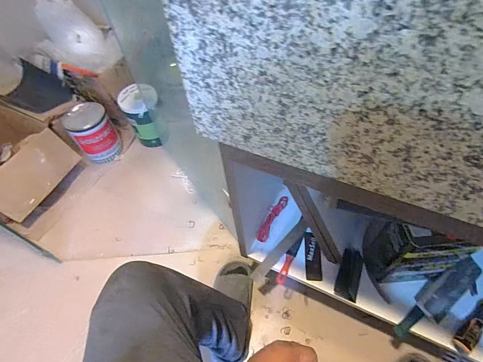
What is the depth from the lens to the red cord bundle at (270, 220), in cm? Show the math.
Opposite edges: (285, 196), (258, 241)
Physical span across the view ≈ 15.3 cm
Apparent span = √((285 − 258)² + (241 − 196)²) = 52 px
Focal length ≈ 290 px
Depth = focal length × physical span / apparent span = 290 × 15.3 / 52 = 85.3 cm
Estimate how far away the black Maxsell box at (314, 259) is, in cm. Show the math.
Opposite edges: (310, 231), (313, 281)
Physical span across the view ≈ 13.4 cm
Apparent span = √((313 − 310)² + (281 − 231)²) = 50 px
Depth = focal length × physical span / apparent span = 290 × 13.4 / 50 = 77.7 cm
